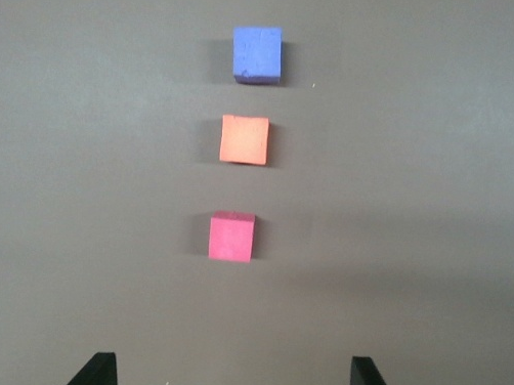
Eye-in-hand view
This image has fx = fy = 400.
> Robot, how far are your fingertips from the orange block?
40.6 cm
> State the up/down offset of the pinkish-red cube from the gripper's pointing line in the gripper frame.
up by 2.8 cm
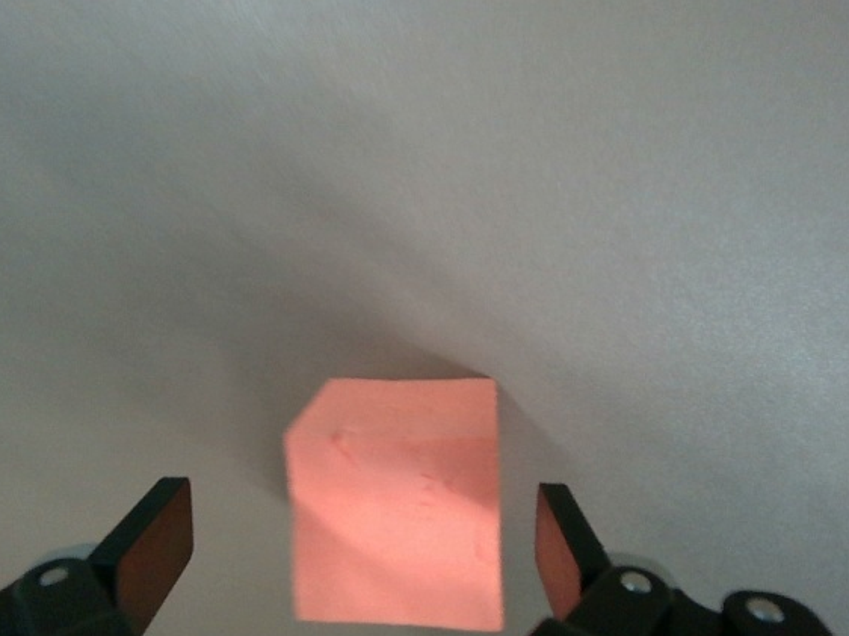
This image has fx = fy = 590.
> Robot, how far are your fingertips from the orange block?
1.7 cm
